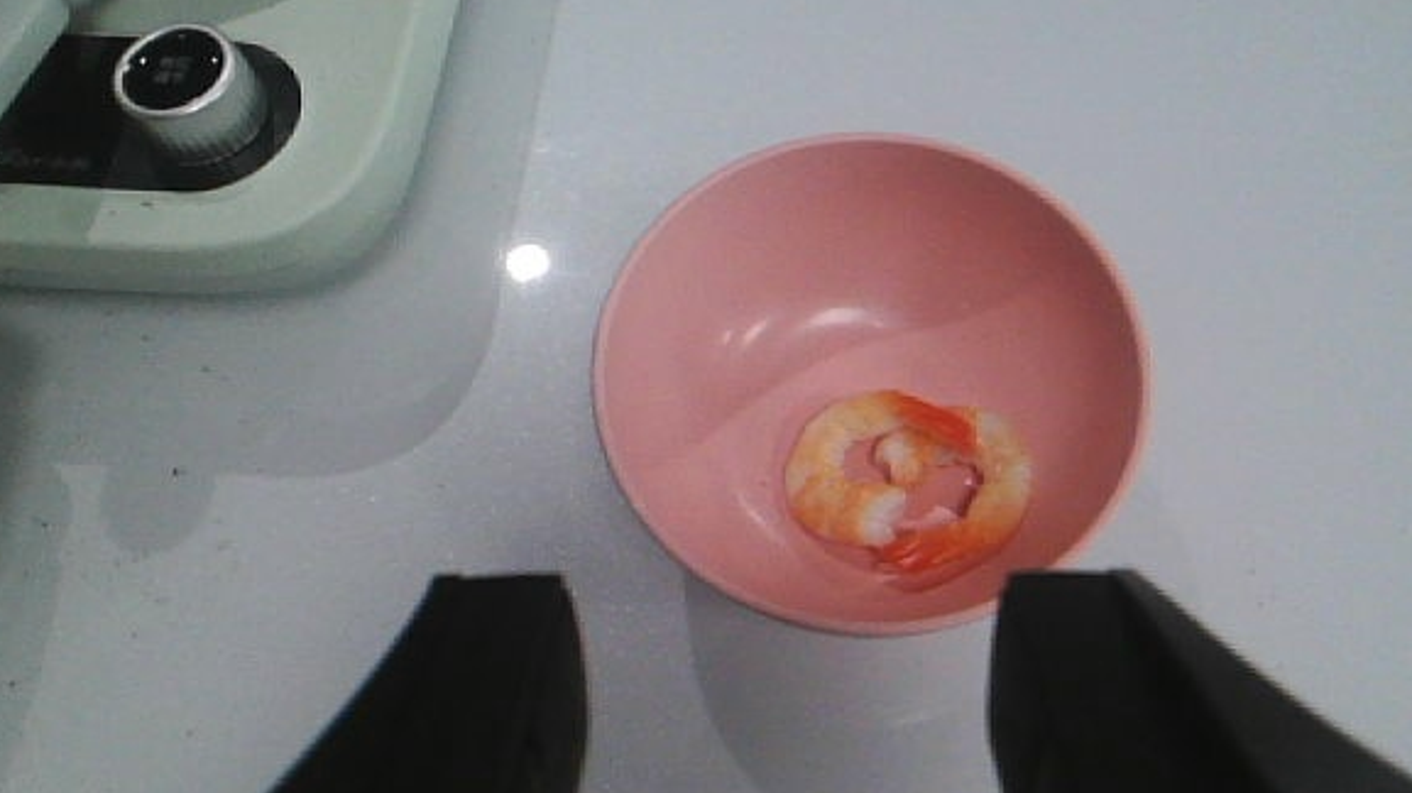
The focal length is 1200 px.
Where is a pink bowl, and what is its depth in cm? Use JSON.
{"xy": [833, 268], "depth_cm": 34.2}
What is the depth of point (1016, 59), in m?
0.411
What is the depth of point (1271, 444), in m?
0.342
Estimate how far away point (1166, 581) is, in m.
0.325
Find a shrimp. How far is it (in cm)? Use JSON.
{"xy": [840, 507], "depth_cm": 32.2}
